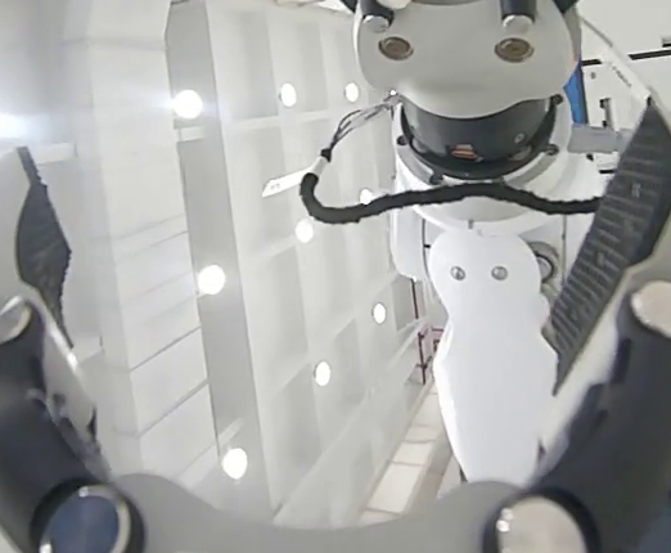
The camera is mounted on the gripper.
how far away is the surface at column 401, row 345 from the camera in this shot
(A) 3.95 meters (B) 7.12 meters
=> B
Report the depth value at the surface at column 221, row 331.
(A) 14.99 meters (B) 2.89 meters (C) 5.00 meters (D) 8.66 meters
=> C
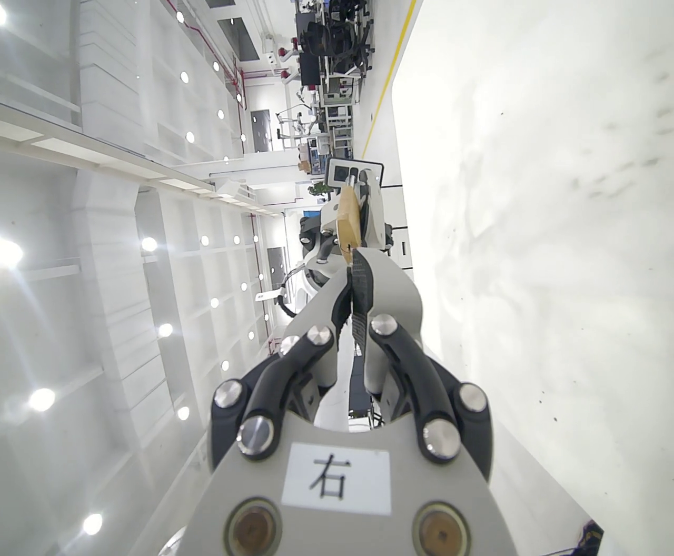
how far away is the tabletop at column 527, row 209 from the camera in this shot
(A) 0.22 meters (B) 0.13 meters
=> A
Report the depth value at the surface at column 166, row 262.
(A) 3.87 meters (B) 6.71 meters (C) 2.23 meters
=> A
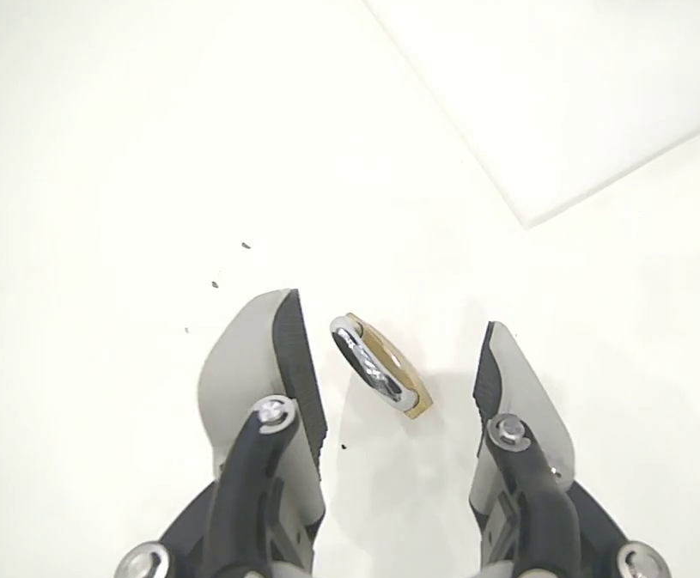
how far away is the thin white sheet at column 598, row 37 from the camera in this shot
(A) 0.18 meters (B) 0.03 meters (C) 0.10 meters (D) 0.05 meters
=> A
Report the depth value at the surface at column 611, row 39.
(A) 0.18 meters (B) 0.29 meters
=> A
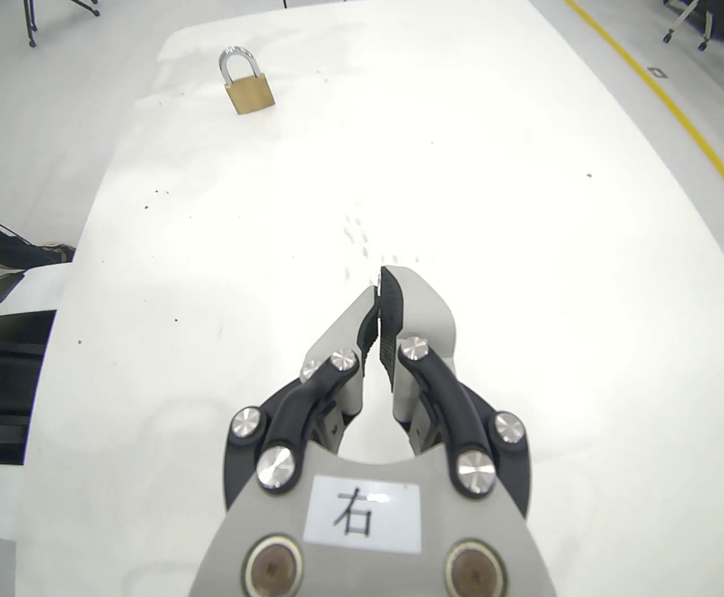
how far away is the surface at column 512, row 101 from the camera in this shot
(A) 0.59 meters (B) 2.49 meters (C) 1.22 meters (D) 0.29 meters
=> D
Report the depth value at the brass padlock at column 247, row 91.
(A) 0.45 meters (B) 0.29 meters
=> B
